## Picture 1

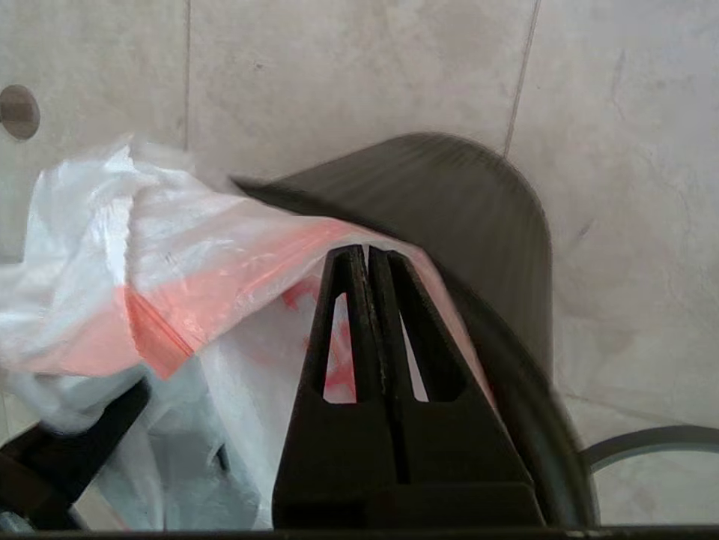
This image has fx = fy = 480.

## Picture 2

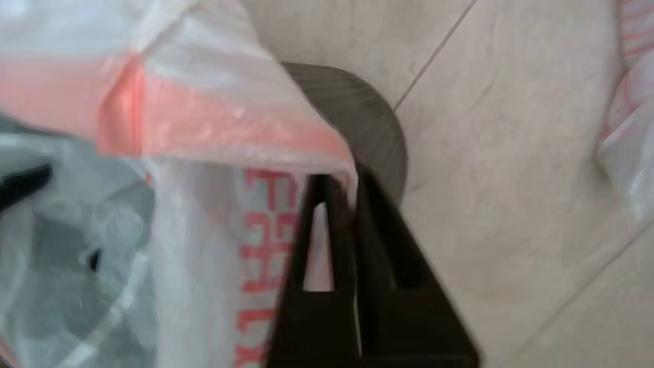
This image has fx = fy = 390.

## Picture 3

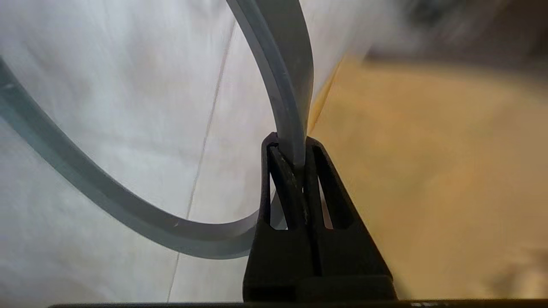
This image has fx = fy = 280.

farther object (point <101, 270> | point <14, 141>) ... point <101, 270>
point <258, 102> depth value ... 438 millimeters
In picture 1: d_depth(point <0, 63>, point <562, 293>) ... 90 millimeters
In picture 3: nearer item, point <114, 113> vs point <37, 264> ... point <114, 113>
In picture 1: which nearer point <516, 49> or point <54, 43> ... point <516, 49>
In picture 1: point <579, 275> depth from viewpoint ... 395 millimeters
